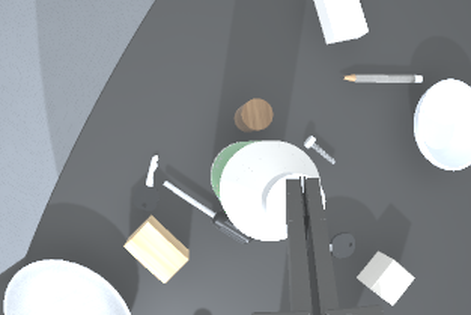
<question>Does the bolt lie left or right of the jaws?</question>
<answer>Right.</answer>
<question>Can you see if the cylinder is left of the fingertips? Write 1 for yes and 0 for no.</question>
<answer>1</answer>
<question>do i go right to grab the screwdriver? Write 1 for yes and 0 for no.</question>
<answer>0</answer>
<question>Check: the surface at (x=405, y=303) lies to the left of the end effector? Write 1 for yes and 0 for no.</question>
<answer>0</answer>
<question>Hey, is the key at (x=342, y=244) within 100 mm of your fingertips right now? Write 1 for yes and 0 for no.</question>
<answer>0</answer>
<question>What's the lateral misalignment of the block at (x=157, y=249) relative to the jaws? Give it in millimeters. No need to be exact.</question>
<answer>105 mm left.</answer>
